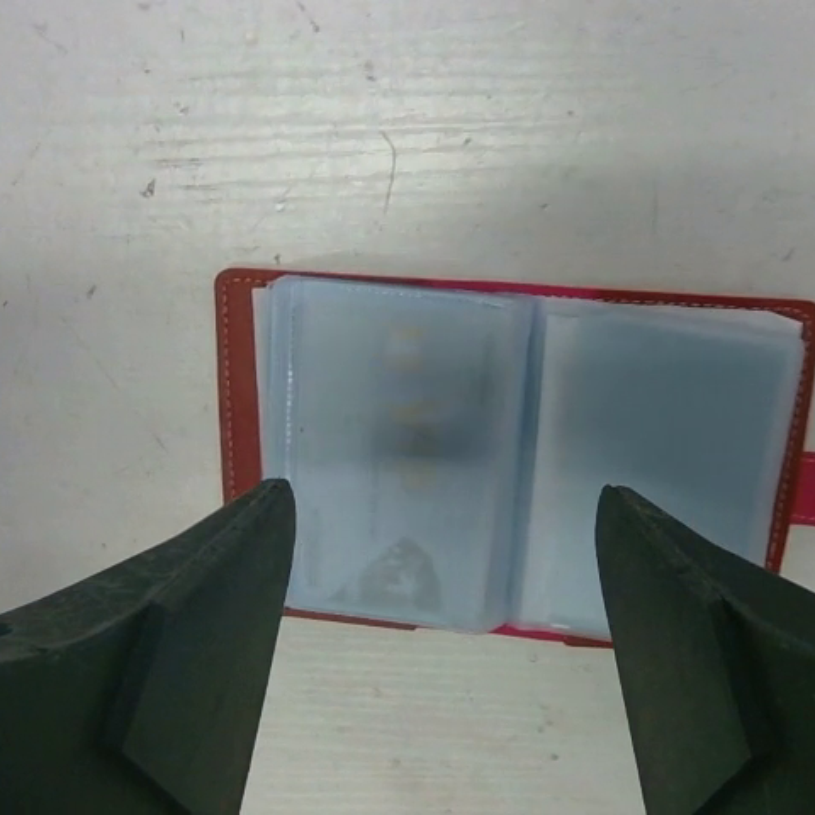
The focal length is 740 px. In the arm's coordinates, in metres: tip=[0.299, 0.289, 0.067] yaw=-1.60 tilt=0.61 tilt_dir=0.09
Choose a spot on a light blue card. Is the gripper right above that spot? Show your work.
Light blue card: pixel (398, 450)
Spot straight below the gripper: (461, 427)
Offset right in the picture ≈ -0.017 m
Offset up in the picture ≈ -0.006 m
Picture right, in the arm's axes = (cos(yaw), sin(yaw)) = (cos(-1.60), sin(-1.60)) = (-0.029, -1.000)
Picture up, in the arm's axes = (-sin(yaw), cos(yaw)) = (1.000, -0.029)
Move = offset right · picture right + offset up · picture up = -0.017 · (-0.029, -1.000) + (-0.006) · (1.000, -0.029) = (-0.006, 0.017) m
Target = tip + move = (0.299, 0.289) + (-0.006, 0.017) = (0.293, 0.306) m
Length of the move = √((-0.006)² + 0.017²) = 0.018 m
Lined up (within 0.02 m)? 0.018 < 0.02, so yes
